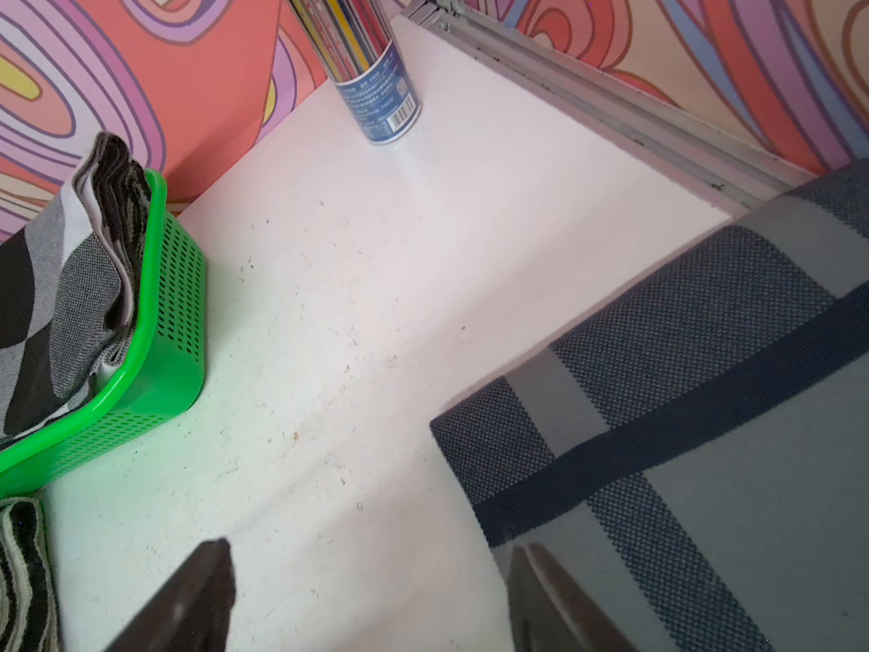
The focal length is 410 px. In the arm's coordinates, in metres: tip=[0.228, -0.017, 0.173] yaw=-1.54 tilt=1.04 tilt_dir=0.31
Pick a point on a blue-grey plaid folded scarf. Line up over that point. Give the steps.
Blue-grey plaid folded scarf: at (767, 474)
Going straight down, the gripper lands at: (513, 577)
Gap right in the picture: about 0.120 m
Gap up in the picture: about 0.037 m
Picture right, in the arm's axes = (cos(yaw), sin(yaw)) = (cos(-1.54), sin(-1.54)) = (0.031, -1.000)
Picture up, in the arm's axes = (-sin(yaw), cos(yaw)) = (1.000, 0.031)
Move = gap right * picture right + gap up * picture up = 0.120 * (0.031, -1.000) + 0.037 * (1.000, 0.031) = (0.041, -0.119) m
Target = tip + move = (0.228, -0.017) + (0.041, -0.119) = (0.269, -0.136) m
Distance to move = sqrt(0.041^2 + (-0.119)^2) = 0.126 m
Lined up already (within 0.02 m)? 0.126 >= 0.02, so no
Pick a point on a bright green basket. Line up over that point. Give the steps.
Bright green basket: at (173, 320)
Going straight down, the gripper lands at: (513, 577)
Gap right in the picture: about -0.258 m
Gap up in the picture: about 0.186 m
Picture right, in the arm's axes = (cos(yaw), sin(yaw)) = (cos(-1.54), sin(-1.54)) = (0.031, -1.000)
Picture up, in the arm's axes = (-sin(yaw), cos(yaw)) = (1.000, 0.031)
Move = gap right * picture right + gap up * picture up = -0.258 * (0.031, -1.000) + 0.186 * (1.000, 0.031) = (0.178, 0.264) m
Target = tip + move = (0.228, -0.017) + (0.178, 0.264) = (0.406, 0.247) m
Distance to move = sqrt(0.178^2 + 0.264^2) = 0.318 m
Lined up already (within 0.02 m)? 0.318 >= 0.02, so no
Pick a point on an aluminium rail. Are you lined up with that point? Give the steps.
Aluminium rail: at (607, 98)
Going straight down, the gripper lands at: (513, 577)
Gap right in the picture: about 0.126 m
Gap up in the picture: about 0.334 m
Picture right, in the arm's axes = (cos(yaw), sin(yaw)) = (cos(-1.54), sin(-1.54)) = (0.031, -1.000)
Picture up, in the arm's axes = (-sin(yaw), cos(yaw)) = (1.000, 0.031)
Move = gap right * picture right + gap up * picture up = 0.126 * (0.031, -1.000) + 0.334 * (1.000, 0.031) = (0.338, -0.116) m
Target = tip + move = (0.228, -0.017) + (0.338, -0.116) = (0.566, -0.133) m
Distance to move = sqrt(0.338^2 + (-0.116)^2) = 0.357 m
Lined up (within 0.02 m)? 0.357 >= 0.02, so no
